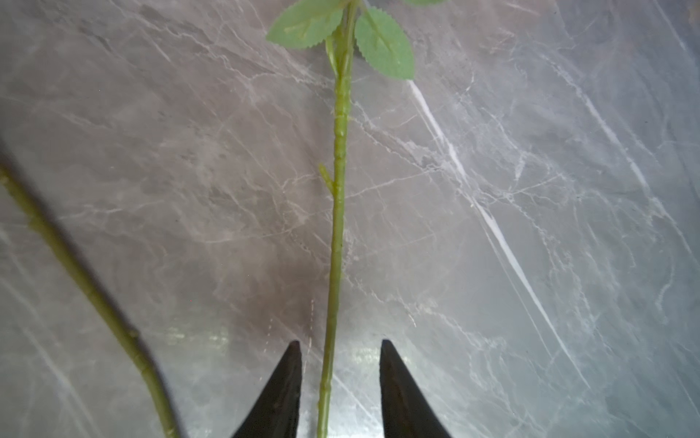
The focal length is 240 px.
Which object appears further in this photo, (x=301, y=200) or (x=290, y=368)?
(x=301, y=200)

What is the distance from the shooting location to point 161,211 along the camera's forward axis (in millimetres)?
111

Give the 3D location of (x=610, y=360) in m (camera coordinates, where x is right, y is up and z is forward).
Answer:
(0.177, -0.090, 0.161)

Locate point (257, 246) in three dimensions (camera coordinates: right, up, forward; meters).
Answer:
(-0.041, -0.014, 0.119)

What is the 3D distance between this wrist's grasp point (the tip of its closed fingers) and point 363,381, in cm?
4.4

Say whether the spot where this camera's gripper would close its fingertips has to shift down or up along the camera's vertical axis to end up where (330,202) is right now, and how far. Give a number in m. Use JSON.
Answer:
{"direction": "up", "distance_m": 0.057}

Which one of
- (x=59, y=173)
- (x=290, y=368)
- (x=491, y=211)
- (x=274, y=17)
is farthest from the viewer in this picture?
(x=491, y=211)

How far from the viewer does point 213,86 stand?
0.120 metres

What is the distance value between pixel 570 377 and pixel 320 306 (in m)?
0.166

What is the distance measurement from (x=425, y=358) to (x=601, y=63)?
0.768 feet

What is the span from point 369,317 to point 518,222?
0.109 metres

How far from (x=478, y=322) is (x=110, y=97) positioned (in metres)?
0.216

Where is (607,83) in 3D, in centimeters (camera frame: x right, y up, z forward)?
(19.7, 9.0, 18.0)

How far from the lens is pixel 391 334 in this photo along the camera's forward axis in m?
0.130

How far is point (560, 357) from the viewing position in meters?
0.153

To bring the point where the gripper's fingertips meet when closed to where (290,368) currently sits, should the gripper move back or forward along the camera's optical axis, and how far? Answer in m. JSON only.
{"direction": "back", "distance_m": 0.017}

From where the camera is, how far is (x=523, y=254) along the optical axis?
152mm

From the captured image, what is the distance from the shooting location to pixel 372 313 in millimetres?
129

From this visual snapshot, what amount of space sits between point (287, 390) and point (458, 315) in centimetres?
10.8

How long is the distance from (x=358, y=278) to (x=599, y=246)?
172 mm

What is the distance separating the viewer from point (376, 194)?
0.134 meters

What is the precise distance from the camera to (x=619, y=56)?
185 mm

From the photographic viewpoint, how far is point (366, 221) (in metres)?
0.132

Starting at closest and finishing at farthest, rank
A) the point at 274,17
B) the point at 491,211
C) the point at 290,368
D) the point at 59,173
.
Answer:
the point at 290,368 → the point at 59,173 → the point at 274,17 → the point at 491,211

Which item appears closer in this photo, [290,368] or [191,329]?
[290,368]

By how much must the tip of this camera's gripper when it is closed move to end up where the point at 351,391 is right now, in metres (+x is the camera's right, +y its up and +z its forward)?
(0.006, -0.032, 0.029)
